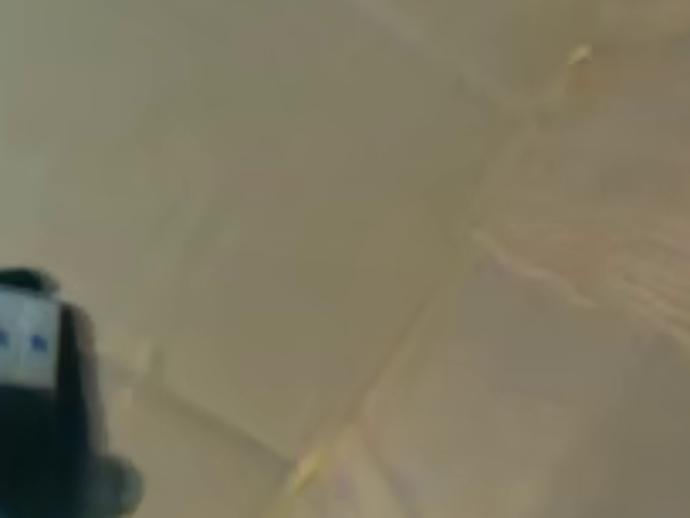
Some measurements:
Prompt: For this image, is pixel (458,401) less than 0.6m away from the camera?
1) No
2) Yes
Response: 1

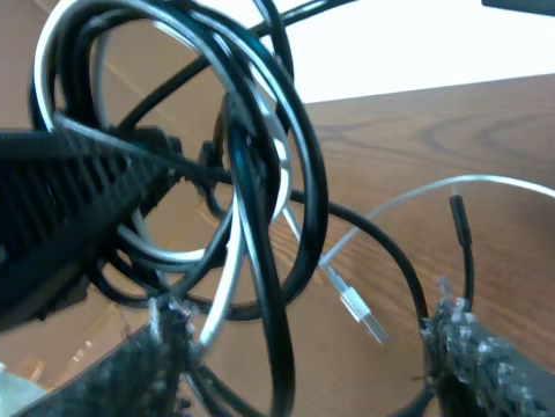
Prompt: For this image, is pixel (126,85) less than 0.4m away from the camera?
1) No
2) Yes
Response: 1

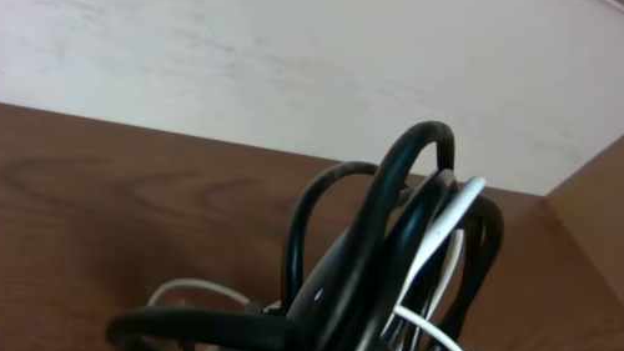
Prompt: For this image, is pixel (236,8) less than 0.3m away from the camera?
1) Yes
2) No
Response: 2

